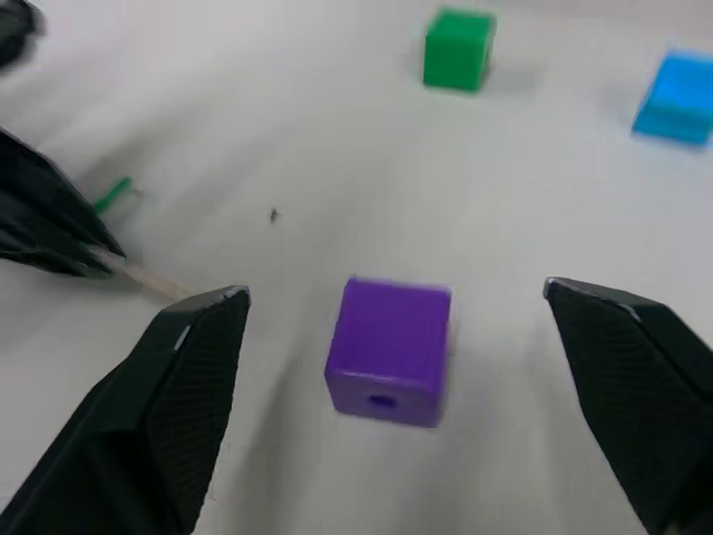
Operator: Judging by the image, how wide do you think the purple block is (millimetres)? Digits only.
Robot: 28
Operator: camera to the purple block distance pls
In millimetres, please. Digits only.
Robot: 104
